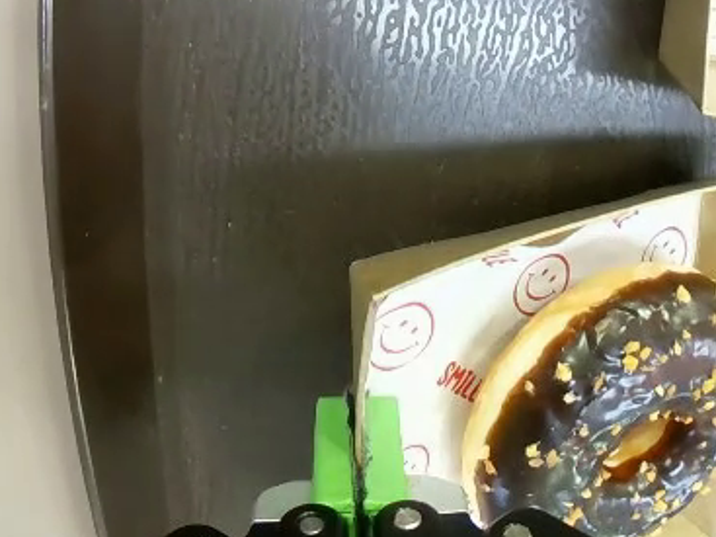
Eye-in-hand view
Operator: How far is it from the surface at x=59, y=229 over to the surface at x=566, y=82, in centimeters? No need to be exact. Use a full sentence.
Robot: Between the surface at x=59, y=229 and the surface at x=566, y=82, the distance is 14 centimeters.
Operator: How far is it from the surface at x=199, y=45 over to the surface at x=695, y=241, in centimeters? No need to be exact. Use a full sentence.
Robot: Between the surface at x=199, y=45 and the surface at x=695, y=241, the distance is 15 centimeters.
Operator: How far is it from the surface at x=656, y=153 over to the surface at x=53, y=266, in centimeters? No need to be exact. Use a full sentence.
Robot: Between the surface at x=656, y=153 and the surface at x=53, y=266, the distance is 18 centimeters.
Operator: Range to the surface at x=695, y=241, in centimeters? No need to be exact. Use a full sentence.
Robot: The distance between the lens and the surface at x=695, y=241 is 19 centimeters.
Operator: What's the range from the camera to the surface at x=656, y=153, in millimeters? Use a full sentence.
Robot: The camera sees the surface at x=656, y=153 at a depth of 198 millimeters.
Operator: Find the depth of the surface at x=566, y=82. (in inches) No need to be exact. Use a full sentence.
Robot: Along the camera's viewing axis, the surface at x=566, y=82 is 7 inches out.
